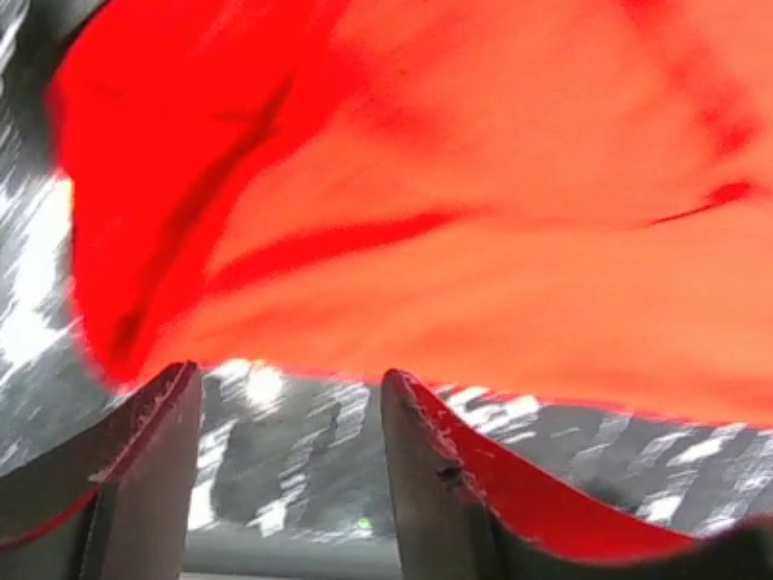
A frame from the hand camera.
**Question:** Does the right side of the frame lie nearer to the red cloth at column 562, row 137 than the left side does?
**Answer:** Yes

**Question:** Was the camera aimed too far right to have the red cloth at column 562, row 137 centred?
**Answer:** No

